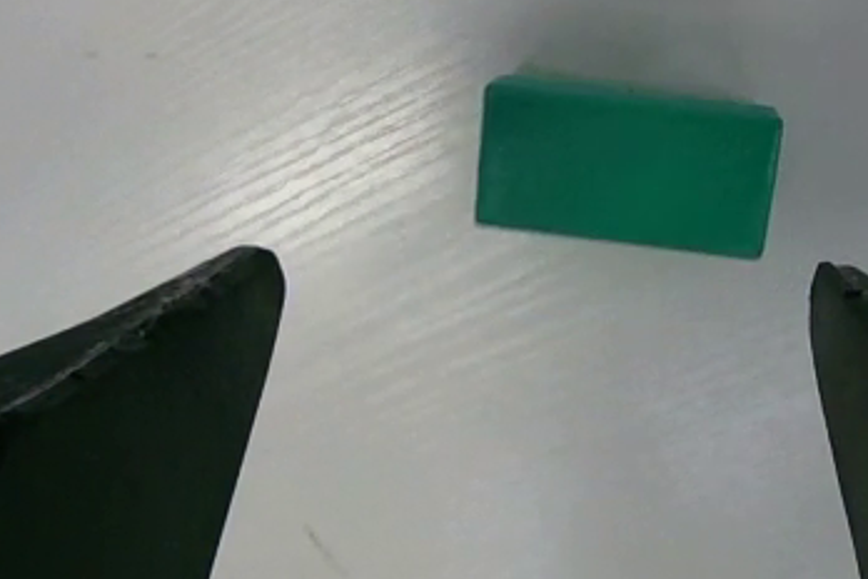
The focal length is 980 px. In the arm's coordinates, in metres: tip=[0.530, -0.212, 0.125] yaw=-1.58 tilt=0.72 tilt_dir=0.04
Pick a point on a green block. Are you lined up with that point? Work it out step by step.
Green block: pixel (582, 158)
Going straight down, the gripper lands at: (559, 212)
Offset right in the picture ~ 0.005 m
Offset up in the picture ~ 0.011 m
Picture right, in the arm's axes = (cos(yaw), sin(yaw)) = (cos(-1.58), sin(-1.58)) = (-0.009, -1.000)
Picture up, in the arm's axes = (-sin(yaw), cos(yaw)) = (1.000, -0.009)
Move = offset right * picture right + offset up * picture up = 0.005 * (-0.009, -1.000) + 0.011 * (1.000, -0.009) = (0.011, -0.005) m
New position = tip + move = (0.530, -0.212) + (0.011, -0.005) = (0.541, -0.217) m
Length of the move = sqrt(0.011**2 + (-0.005)**2) = 0.012 m
Lined up (within 0.02 m)? 0.012 < 0.02, so yes
